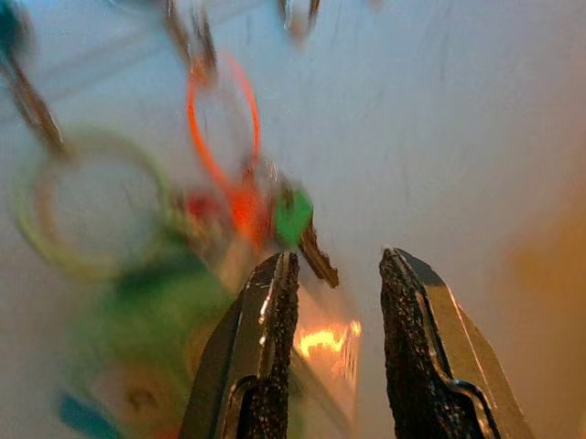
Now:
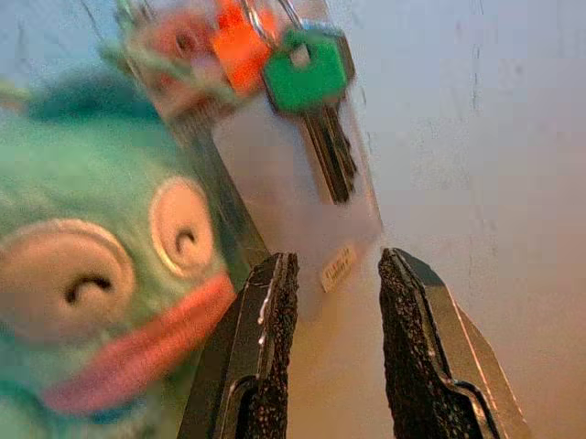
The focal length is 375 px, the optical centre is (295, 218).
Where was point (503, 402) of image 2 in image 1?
on the gripper
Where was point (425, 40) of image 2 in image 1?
[363, 153]
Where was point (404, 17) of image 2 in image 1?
[344, 140]
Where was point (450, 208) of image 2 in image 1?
hidden
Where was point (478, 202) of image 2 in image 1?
hidden
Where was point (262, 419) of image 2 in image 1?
on the gripper
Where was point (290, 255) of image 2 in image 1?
on the gripper
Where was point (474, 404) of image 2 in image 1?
on the gripper
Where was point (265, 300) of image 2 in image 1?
on the gripper
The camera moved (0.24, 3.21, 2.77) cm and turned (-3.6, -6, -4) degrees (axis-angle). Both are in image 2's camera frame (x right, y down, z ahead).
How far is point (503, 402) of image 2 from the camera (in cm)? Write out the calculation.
Match in image 1: it moves with the camera, so can't triangulate
Estimated depth ≈ 6.3 cm
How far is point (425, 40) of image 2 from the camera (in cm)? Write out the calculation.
Match in image 1: (363, 153)
Lens distortion: small
Corrected for the turn = (363, 153) rotated by (3.6, 6, 4) degrees = (411, 133)
Shift in y = 133 − 40 = 93 px
Pixels from centre = 133 − 218 = -85 px
Depth = (focal length × move down − pixels from centre × move ahead) / shift = (375 × 3.21 − (-85) × 2.77) / 93 = (1203.75 − (-235.45)) / 93 = 1439.2 / 93 = 15.5 cm
